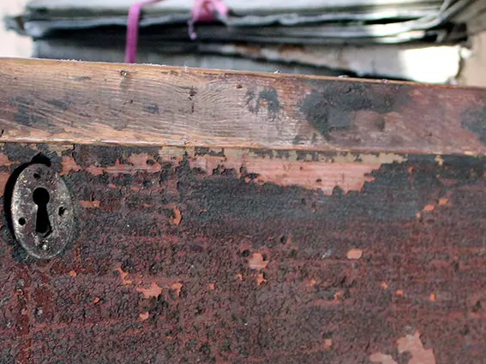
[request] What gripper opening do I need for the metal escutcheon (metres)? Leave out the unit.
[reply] 0.03
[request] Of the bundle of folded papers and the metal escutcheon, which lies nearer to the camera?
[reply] metal escutcheon
